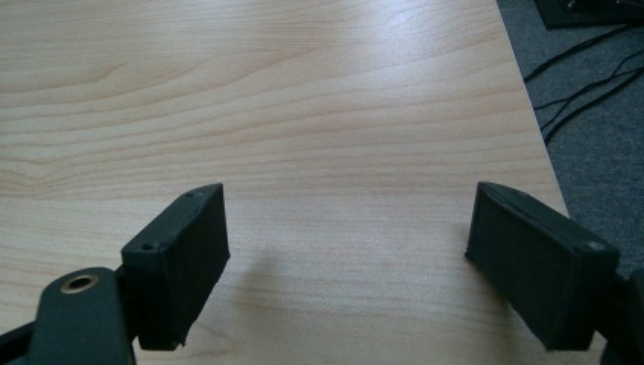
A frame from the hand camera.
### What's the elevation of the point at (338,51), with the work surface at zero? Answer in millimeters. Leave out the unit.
0

